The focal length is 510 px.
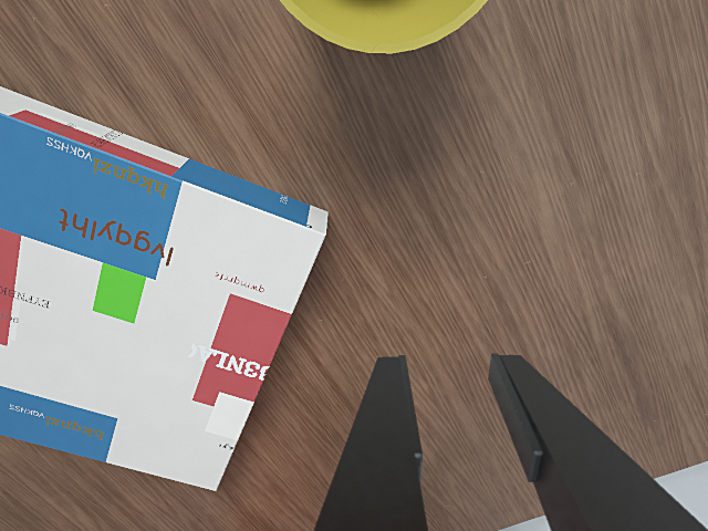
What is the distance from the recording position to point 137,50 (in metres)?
0.255

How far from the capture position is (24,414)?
32.2 centimetres

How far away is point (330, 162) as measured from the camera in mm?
283

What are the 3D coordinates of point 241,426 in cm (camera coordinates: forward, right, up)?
(32.9, -7.2, -10.4)

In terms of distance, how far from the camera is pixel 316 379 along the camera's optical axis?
0.354m

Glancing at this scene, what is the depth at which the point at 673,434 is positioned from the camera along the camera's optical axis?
382 millimetres

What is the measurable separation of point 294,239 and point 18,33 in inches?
6.64

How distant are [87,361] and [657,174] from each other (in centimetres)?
34.8

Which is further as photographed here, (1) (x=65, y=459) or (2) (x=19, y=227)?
(1) (x=65, y=459)

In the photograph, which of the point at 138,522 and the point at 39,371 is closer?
the point at 39,371

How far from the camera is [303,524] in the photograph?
0.426 meters

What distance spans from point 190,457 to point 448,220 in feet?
0.755

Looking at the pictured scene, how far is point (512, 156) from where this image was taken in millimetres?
282

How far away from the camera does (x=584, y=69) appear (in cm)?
26.2

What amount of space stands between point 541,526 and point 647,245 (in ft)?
1.077

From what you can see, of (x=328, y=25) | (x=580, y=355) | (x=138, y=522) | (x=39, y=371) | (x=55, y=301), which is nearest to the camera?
(x=328, y=25)

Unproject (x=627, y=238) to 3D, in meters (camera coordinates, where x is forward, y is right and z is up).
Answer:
(0.306, 0.165, 0.016)

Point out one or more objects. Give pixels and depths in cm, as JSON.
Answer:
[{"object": "box", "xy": [137, 293], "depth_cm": 28.2}]
